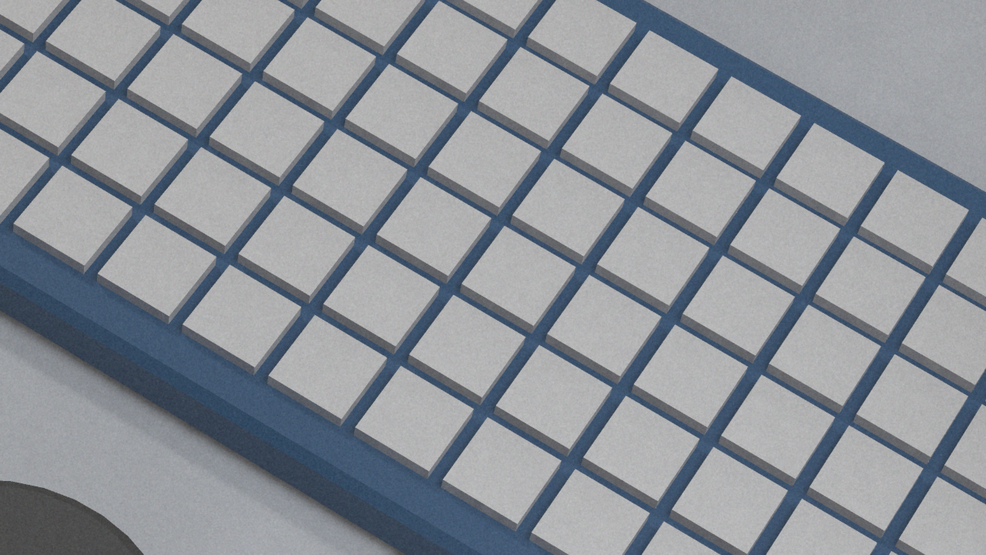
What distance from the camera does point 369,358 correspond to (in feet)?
2.153

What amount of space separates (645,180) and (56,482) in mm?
129

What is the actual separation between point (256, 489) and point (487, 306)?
0.183 ft

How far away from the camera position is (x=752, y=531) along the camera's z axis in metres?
0.648

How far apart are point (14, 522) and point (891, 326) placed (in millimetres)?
211

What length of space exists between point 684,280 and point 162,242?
0.100 m

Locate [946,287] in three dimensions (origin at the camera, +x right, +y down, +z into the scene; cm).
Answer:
(8.8, 0.2, 68.5)

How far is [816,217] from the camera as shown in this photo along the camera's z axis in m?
0.686

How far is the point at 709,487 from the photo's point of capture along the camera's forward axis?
2.137 ft

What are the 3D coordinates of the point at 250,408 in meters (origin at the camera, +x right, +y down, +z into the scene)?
(-0.045, 0.024, 0.651)

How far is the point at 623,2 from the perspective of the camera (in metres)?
0.711

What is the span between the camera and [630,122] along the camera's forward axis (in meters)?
0.692

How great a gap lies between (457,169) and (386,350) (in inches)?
1.65

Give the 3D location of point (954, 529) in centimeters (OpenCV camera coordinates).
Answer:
(8.5, 4.7, 65.3)

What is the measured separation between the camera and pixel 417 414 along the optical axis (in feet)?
2.137

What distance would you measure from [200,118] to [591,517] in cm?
11.1

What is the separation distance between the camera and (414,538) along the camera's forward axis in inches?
25.44

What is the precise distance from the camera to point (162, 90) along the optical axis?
0.682 m
